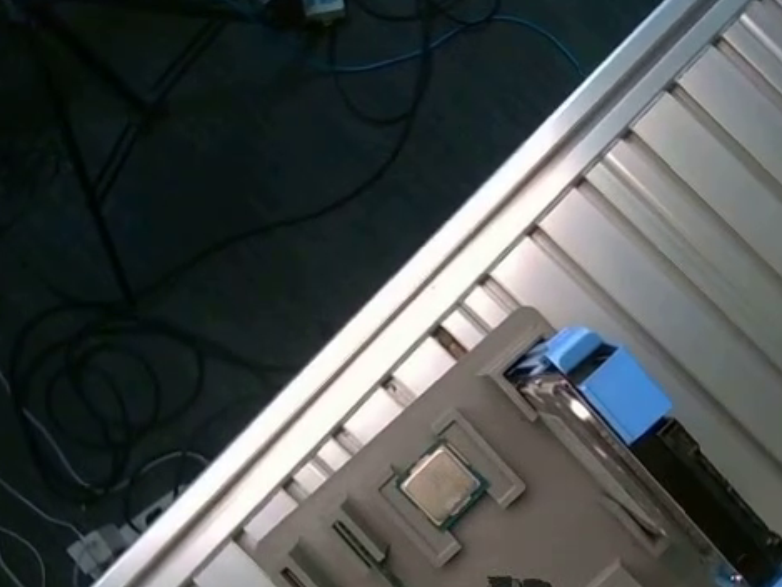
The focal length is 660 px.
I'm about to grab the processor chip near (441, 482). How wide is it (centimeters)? 3.6
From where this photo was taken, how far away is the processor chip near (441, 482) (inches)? 13.9
